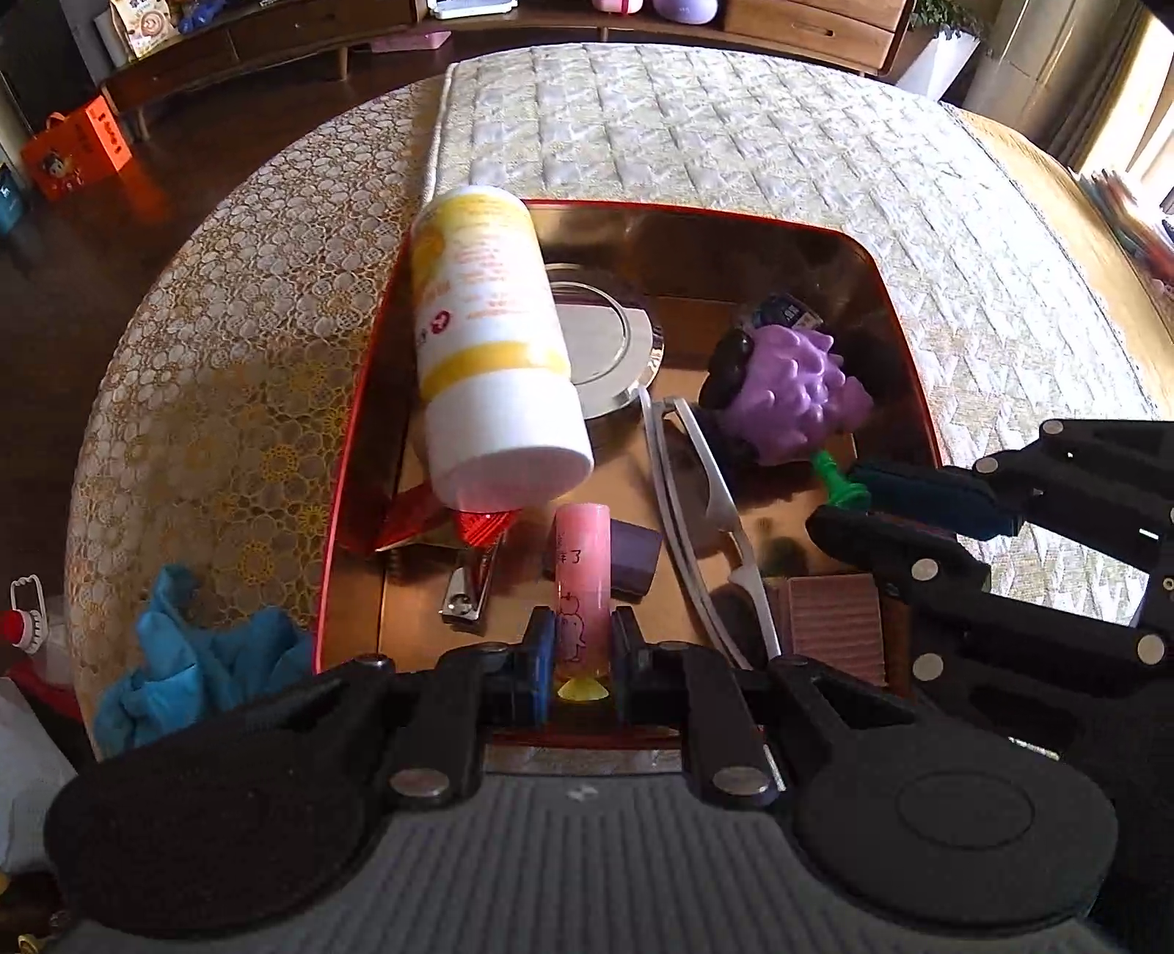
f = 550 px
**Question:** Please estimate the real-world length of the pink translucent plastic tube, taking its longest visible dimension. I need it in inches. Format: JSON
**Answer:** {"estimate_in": 2.2}

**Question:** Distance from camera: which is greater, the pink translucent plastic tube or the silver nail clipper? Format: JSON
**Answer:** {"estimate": "silver nail clipper"}

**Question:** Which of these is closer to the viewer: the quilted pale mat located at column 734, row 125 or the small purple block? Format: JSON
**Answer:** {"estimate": "small purple block"}

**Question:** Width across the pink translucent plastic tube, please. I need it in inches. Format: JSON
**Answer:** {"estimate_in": 0.6}

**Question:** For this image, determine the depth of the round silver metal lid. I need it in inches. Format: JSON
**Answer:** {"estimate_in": 7.8}

